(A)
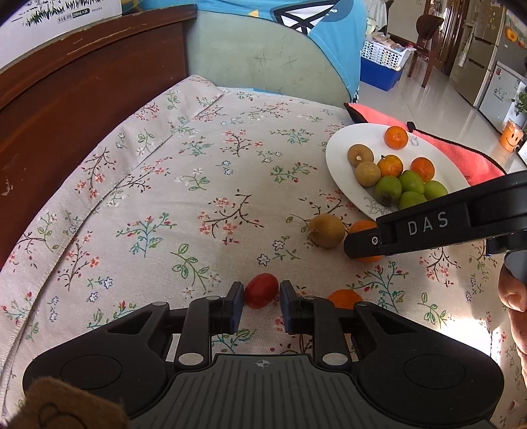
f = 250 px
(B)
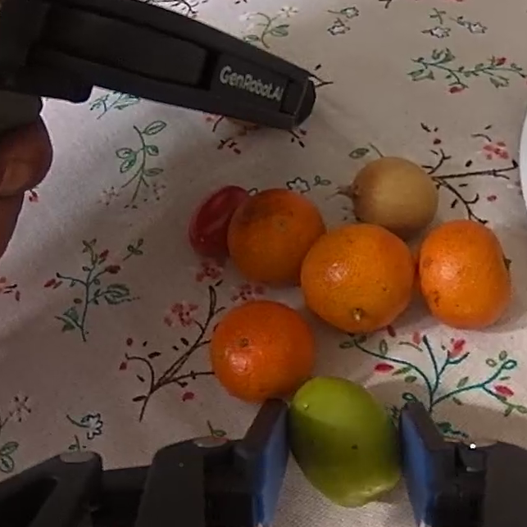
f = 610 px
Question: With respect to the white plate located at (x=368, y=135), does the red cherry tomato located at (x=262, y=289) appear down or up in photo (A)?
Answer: down

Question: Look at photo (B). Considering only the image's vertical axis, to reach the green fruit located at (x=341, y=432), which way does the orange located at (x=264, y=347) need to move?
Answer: down

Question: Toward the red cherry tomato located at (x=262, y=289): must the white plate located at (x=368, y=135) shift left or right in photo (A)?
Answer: left

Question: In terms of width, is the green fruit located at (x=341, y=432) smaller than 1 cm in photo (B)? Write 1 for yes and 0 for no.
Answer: 0

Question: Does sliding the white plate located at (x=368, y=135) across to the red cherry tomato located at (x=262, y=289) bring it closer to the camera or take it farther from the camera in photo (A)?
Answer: closer

